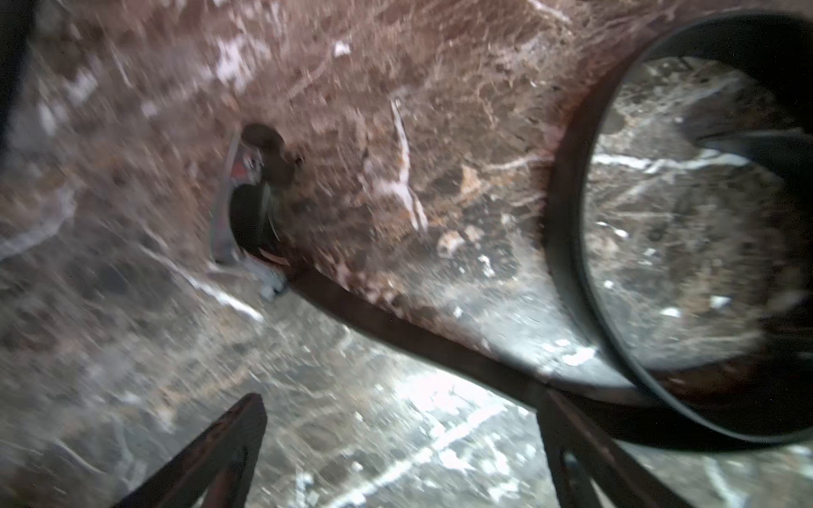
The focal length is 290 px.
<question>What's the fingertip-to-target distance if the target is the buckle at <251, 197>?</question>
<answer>It measures 10.9 cm.</answer>
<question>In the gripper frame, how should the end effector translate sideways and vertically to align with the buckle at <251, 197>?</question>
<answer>The gripper should go 7.1 cm to the left and 4.7 cm up.</answer>
